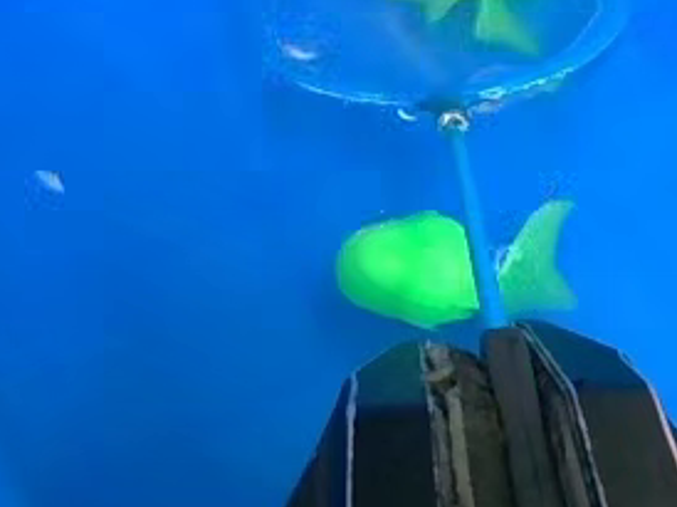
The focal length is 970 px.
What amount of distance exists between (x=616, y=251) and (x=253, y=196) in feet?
0.193

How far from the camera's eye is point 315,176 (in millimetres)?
159

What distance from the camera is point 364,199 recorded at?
0.156 metres

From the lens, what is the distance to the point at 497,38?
0.169m

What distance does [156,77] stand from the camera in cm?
16.9

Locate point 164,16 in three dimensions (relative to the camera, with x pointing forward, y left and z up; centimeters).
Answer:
(17.6, 3.1, 4.2)

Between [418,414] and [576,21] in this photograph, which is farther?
[576,21]

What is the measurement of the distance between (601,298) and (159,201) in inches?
2.83

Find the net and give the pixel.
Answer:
[445,30]

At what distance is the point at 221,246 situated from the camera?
0.156 meters

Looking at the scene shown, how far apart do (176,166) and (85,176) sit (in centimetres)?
1.5

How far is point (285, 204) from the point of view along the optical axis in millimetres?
158

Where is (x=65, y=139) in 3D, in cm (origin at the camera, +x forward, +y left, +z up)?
(16.5, 4.5, 1.9)

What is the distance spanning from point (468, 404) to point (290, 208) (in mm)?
87

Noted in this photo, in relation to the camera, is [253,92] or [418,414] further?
[253,92]

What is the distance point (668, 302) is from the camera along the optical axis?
14.7cm

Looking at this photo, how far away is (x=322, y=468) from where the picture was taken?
69 millimetres
